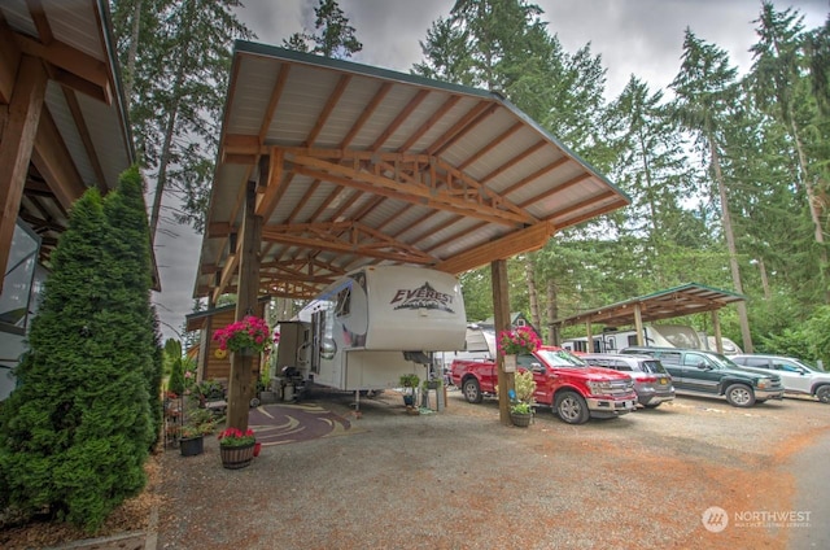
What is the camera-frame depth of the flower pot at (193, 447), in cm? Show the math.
Opposite edges: (179, 446), (204, 446)
True size across the line of sight ≈ 34.9 cm
Apparent size = 204 - 179 = 25 px
Focal length ≈ 380 px
Distance from the camera = focal length * true size / apparent size = 380 * 34.9 / 25 = 530.5 cm
